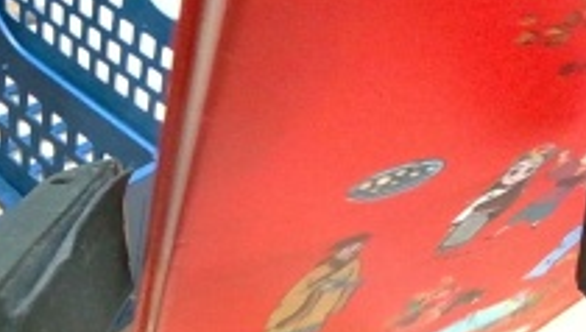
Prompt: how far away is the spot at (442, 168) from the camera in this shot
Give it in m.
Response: 0.107

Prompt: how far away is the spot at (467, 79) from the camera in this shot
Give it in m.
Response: 0.073

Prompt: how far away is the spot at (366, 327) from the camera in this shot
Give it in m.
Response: 0.167

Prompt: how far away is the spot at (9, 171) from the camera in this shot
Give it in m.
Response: 0.301

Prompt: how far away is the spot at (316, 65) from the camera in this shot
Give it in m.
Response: 0.061

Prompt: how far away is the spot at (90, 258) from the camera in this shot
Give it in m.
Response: 0.083

